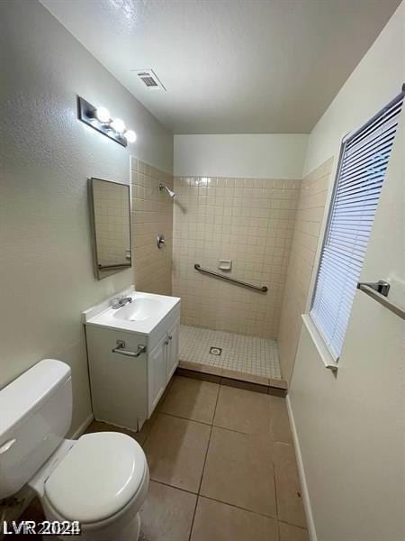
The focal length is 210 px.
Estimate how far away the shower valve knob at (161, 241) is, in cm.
235.0
